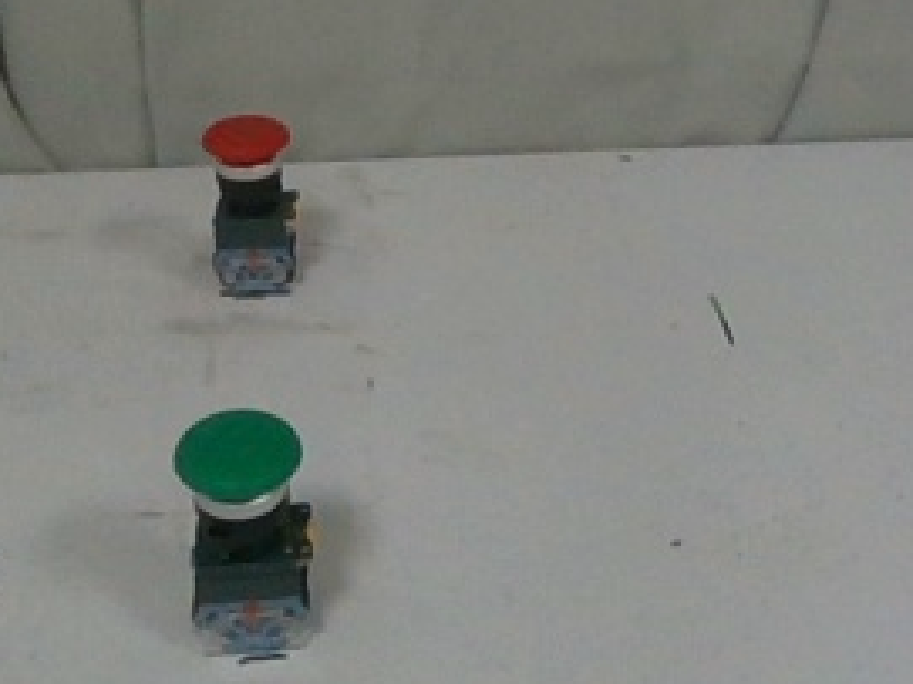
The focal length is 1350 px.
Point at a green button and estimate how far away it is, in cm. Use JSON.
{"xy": [240, 456], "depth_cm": 40.1}
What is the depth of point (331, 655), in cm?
43.0
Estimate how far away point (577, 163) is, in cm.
71.0
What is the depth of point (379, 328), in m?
0.585
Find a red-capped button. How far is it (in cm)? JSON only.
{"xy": [240, 143], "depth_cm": 57.2}
